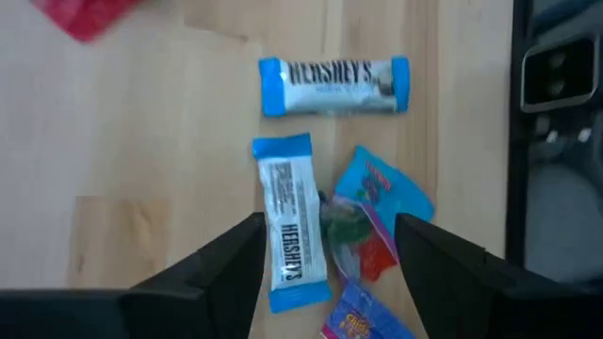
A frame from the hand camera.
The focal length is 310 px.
(1) Before I do anything, I need to know how wide the candy is.
Solution: 2.9 cm
(2) Where along the depth axis is the candy, counting from the camera?
Solution: 17.4 cm
